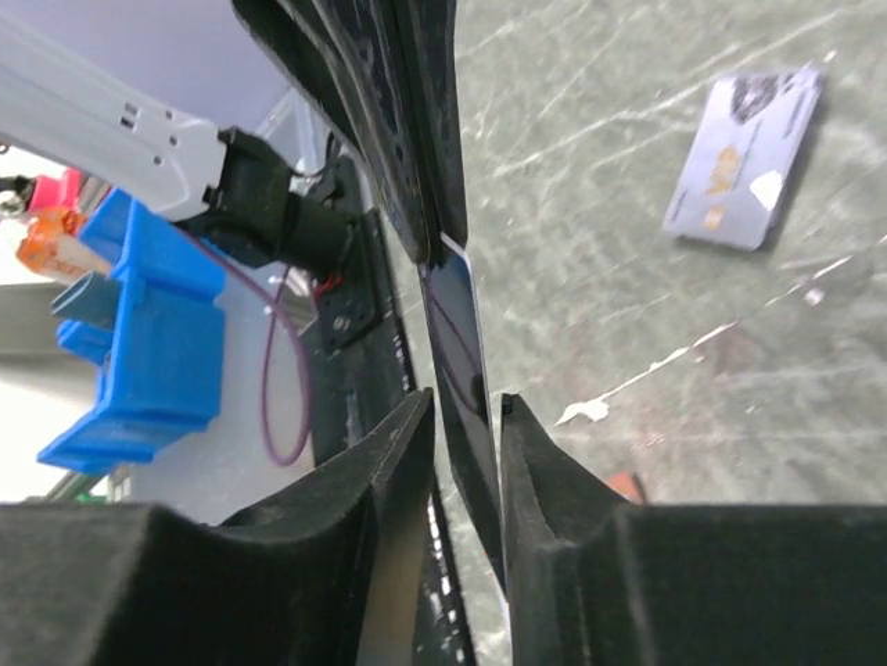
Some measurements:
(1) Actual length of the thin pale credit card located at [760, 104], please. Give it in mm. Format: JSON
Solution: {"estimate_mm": 95}
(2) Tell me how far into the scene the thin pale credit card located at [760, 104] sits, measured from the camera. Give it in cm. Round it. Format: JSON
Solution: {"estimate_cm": 31}
